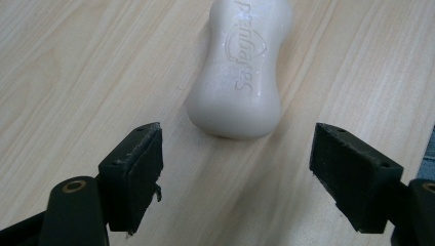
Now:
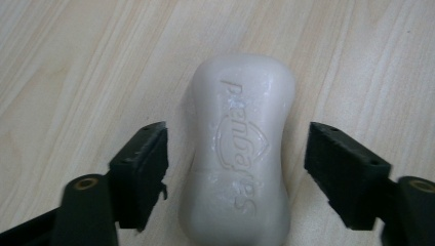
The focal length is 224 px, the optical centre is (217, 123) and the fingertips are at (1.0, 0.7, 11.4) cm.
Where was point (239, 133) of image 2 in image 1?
[244, 37]
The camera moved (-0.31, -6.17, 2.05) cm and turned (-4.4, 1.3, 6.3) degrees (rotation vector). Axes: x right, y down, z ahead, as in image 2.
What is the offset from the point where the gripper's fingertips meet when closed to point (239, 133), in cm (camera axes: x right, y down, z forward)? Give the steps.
In image 1: (244, 37)
Lens distortion: small
Corrected for the turn = (244, 37) rotated by (4.4, -1.3, -6.3) degrees = (229, 15)
Parallax in y = 15 - 133 = -118 px
Pixels from centre = 15 - 123 = -108 px
Depth = (focal length · move down - pixels from centre · move ahead) / parallax = (224 · (-6.17) - (-108) · 2.05) / (-118) = (-1382.08 - (-221.4)) / (-118) = -1160.68 / (-118) = 9.8 cm
Right of the camera = (x - centre x) · depth / focal length = (239 - 217) · 9.8 / 224 = 1.0 cm
Down from the camera = (y - centre y) · depth / focal length = (133 - 123) · 9.8 / 224 = 0.4 cm
Offset = (right, down, depth) - fingertips = (1.0, 0.4, 9.8) - (1.0, 0.7, 11.4) = (0.0, -0.3, -1.6) cm
Would closing now pinch that exact spot? yes
